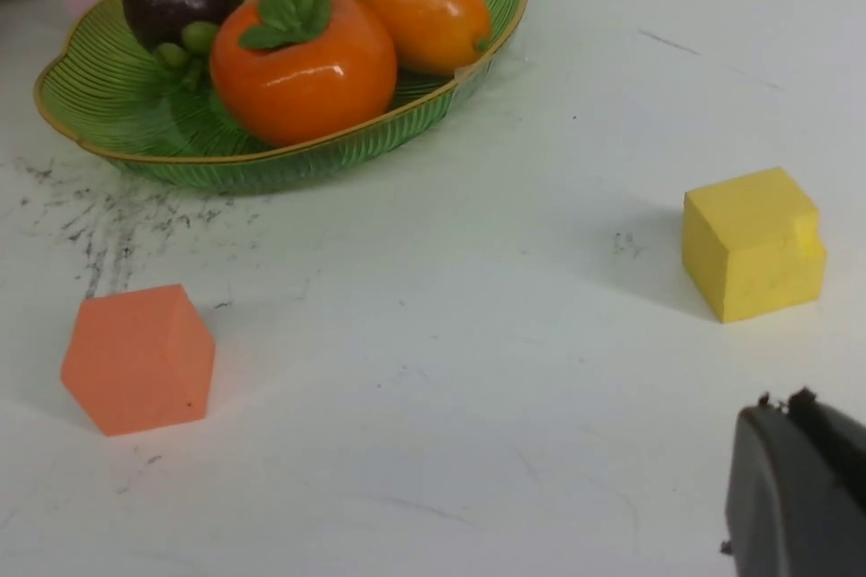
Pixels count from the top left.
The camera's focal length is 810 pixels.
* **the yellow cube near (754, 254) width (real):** 5 centimeters
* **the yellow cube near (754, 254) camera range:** 26 centimeters
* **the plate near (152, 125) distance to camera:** 41 centimeters
